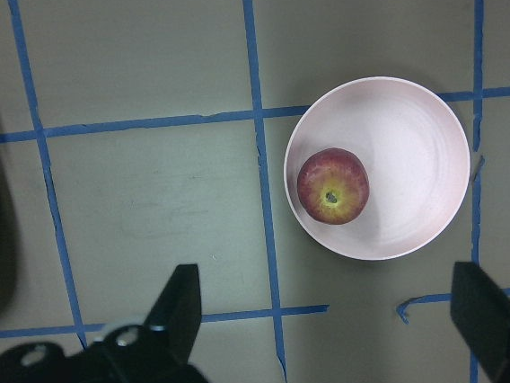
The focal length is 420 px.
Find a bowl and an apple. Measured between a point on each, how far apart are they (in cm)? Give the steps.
Bowl: at (408, 139), depth ≈ 46.0 cm
Apple: at (332, 178), depth ≈ 39.6 cm
Difference in the image plane ≈ 9.8 cm
Depth difference = 46.0 - 39.6 = 6.4 cm
Straight-line distance = sqrt(difference in the image plane^2 + depth difference^2) = sqrt(9.8^2 + 6.4^2) = 11.7 cm
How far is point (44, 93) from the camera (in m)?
0.445
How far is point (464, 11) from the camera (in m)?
0.436
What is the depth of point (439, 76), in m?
0.450
